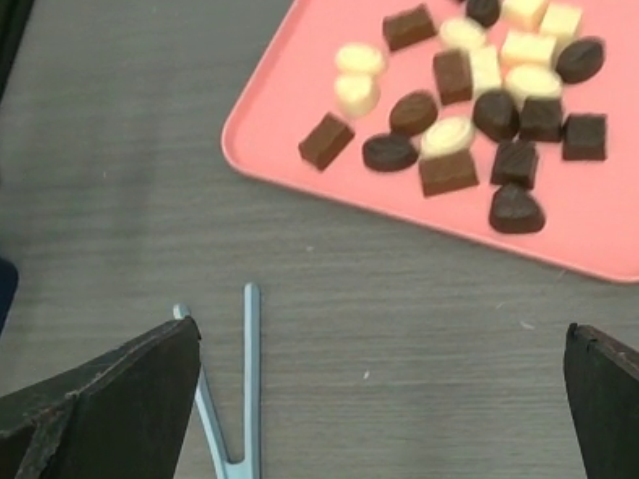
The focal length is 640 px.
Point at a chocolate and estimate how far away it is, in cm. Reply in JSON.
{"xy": [330, 137], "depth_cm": 41.4}
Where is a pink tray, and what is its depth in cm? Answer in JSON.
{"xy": [621, 213], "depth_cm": 37.2}
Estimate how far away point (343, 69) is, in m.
0.442
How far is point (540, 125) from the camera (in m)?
0.389
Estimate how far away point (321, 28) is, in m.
0.471
